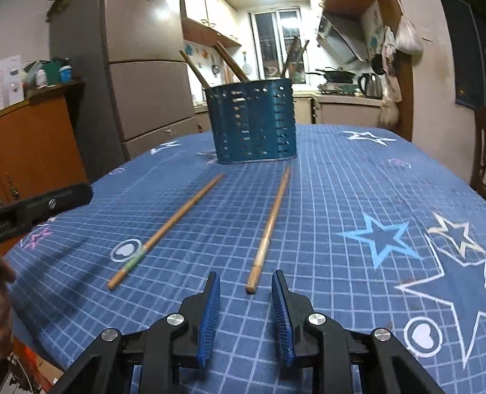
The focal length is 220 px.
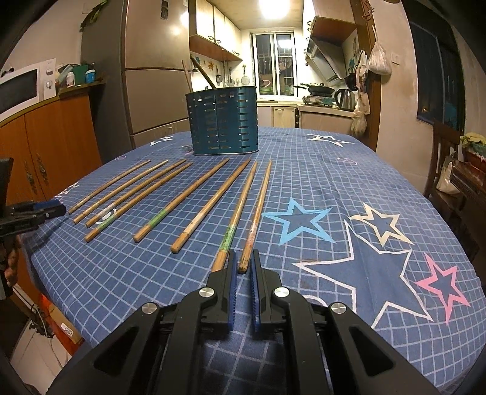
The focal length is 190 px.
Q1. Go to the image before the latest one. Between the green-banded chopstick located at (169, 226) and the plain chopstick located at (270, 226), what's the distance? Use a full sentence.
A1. Between the green-banded chopstick located at (169, 226) and the plain chopstick located at (270, 226), the distance is 4.1 inches.

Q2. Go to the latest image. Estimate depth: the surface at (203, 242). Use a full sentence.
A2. The distance between the lens and the surface at (203, 242) is 6.1 inches.

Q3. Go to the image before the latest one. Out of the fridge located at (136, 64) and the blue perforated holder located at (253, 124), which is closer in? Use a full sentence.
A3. Between the fridge located at (136, 64) and the blue perforated holder located at (253, 124), the one closer to the camera is the blue perforated holder.

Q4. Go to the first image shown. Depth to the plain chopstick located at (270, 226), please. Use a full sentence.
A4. Seen from the camera, the plain chopstick located at (270, 226) lies at a depth of 7.7 inches.

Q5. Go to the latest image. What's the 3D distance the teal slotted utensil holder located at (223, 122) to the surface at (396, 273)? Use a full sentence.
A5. The teal slotted utensil holder located at (223, 122) and the surface at (396, 273) are 14.2 inches apart.

